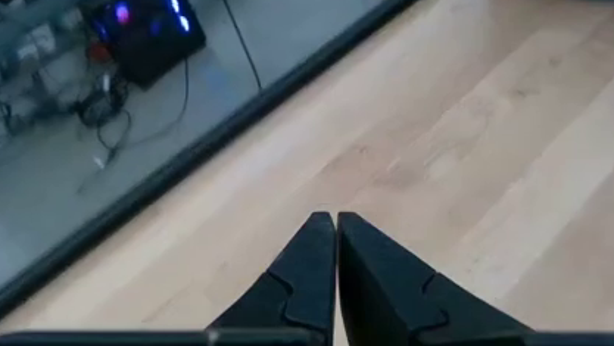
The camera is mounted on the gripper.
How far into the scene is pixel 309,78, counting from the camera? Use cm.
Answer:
approx. 54.7 centimetres
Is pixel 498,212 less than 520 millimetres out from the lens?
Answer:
yes
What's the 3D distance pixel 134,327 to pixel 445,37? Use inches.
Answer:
approx. 16.8 inches
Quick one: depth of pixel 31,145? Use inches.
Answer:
approx. 101.1 inches
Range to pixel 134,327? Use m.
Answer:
approx. 0.387 metres
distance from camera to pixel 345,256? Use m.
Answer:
approx. 0.089 metres
